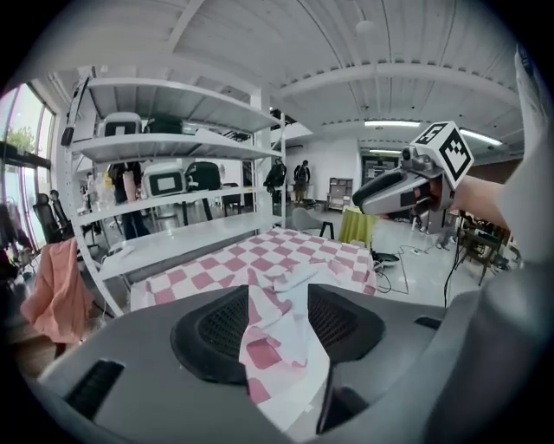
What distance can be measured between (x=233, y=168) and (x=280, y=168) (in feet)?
9.54

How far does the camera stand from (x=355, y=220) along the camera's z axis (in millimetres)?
1640

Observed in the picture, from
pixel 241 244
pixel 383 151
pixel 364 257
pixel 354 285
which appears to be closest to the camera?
pixel 354 285

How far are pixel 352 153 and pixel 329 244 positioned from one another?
4.82m

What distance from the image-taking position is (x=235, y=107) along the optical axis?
0.99 meters

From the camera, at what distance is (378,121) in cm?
193.4

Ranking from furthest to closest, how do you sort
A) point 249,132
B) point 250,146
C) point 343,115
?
point 343,115 > point 249,132 > point 250,146

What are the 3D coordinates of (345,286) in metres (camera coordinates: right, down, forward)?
(0.216, 0.210, 0.365)

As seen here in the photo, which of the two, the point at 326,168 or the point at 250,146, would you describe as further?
the point at 326,168

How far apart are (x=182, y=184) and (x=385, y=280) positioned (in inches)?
90.83

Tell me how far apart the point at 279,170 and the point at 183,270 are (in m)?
1.42

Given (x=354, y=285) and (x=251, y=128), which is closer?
(x=354, y=285)

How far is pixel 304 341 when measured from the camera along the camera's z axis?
21.7cm

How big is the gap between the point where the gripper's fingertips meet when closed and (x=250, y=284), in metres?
0.34

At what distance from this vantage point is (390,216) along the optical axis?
0.18m

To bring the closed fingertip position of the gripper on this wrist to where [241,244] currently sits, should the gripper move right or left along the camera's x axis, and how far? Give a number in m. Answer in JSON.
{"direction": "left", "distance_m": 0.200}

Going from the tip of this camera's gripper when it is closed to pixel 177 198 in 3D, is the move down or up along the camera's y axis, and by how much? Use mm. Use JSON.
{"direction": "up", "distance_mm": 213}

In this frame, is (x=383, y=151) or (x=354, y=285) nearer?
(x=354, y=285)

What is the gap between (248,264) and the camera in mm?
497

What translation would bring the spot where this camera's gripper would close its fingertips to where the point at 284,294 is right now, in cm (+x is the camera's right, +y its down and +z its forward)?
(1.0, 16.3, 24.5)

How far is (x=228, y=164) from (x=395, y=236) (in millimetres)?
5125

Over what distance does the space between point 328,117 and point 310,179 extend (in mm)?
2386

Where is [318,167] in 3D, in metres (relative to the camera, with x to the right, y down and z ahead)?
(1.532, -2.050, 4.696)

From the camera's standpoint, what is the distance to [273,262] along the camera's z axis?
0.52m

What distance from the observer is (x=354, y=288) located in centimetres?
35.4

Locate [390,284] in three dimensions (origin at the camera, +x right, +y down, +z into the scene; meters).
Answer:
(1.341, 0.749, 1.180)

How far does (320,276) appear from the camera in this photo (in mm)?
420
